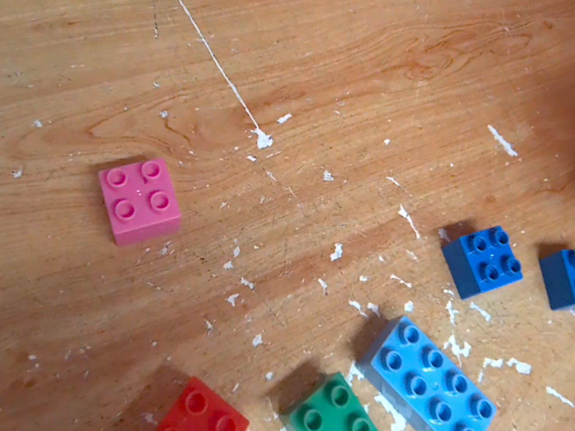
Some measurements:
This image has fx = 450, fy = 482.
[request] Which side of the frame should the arm head for if it wants to touch the light blue brick seen at 431,386: left or right?
Options: left | right
[reply] right
[request] For someone standing across from the camera and looking straight back at it, is the pink brick seen at 140,200 to the right or left of the light blue brick seen at 431,386?
Options: left | right
[reply] right
